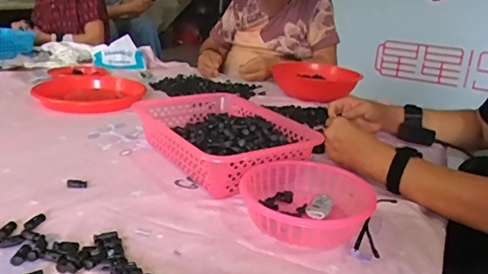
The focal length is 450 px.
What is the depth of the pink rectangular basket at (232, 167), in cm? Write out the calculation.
Edges: (132, 105), (322, 140)
True size ≈ 33.0 cm
Apparent size = √((322 - 132)² + (140 - 105)²) = 193 px
Distance = focal length × true size / apparent size = 450 × 33.0 / 193 = 76.9 cm
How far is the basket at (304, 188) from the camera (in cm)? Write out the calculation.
Edges: (239, 193), (375, 209)
True size ≈ 18.4 cm
Apparent size = √((375 - 239)² + (209 - 193)²) = 137 px
Distance = focal length × true size / apparent size = 450 × 18.4 / 137 = 60.4 cm
